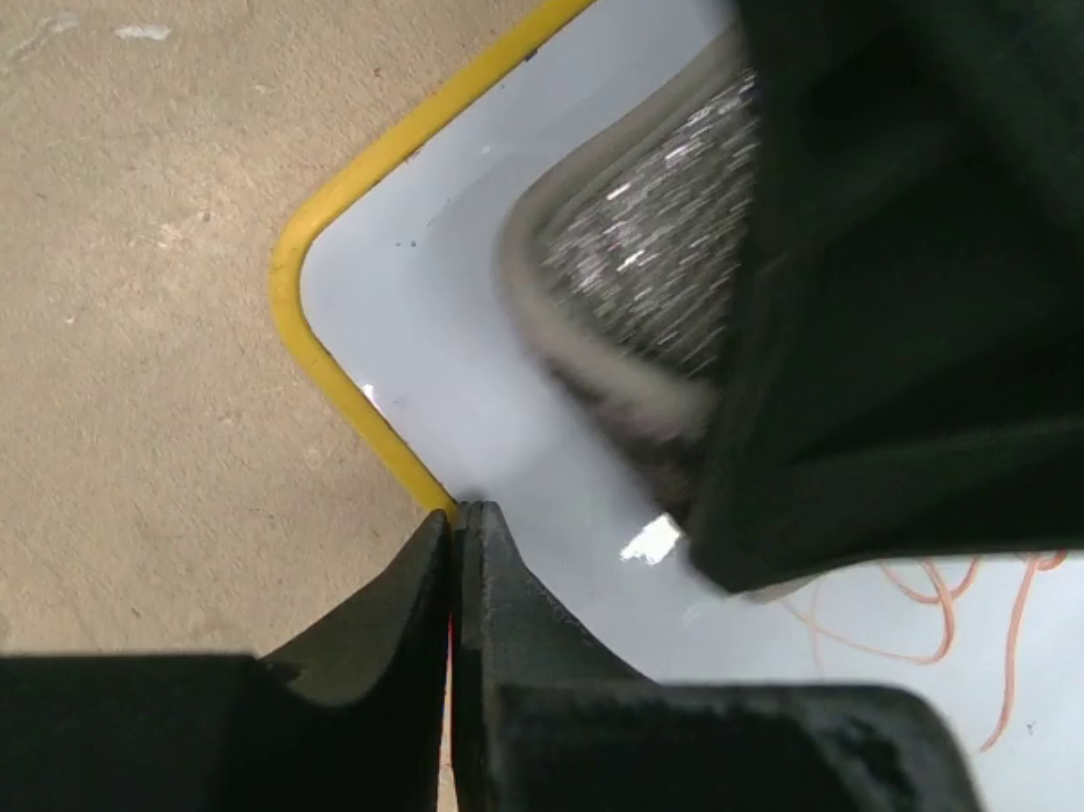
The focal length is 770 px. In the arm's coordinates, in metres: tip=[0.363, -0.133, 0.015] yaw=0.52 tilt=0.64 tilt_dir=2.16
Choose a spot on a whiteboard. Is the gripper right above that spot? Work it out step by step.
Whiteboard: pixel (452, 313)
Going straight down, the gripper lands at: (468, 505)
Offset right in the image ≈ -0.003 m
Offset up in the image ≈ 0.039 m
Image right, in the arm's axes = (cos(yaw), sin(yaw)) = (cos(0.52), sin(0.52)) = (0.868, 0.497)
Image up, in the arm's axes = (-sin(yaw), cos(yaw)) = (-0.497, 0.868)
Move = offset right · image right + offset up · image up = -0.003 · (0.868, 0.497) + 0.039 · (-0.497, 0.868) = (-0.022, 0.032) m
Goal = tip + move = (0.363, -0.133) + (-0.022, 0.032) = (0.341, -0.101) m
Distance to move = √((-0.022)² + 0.032²) = 0.039 m
Lined up (within 0.02 m)? 0.039 ≥ 0.02, so no
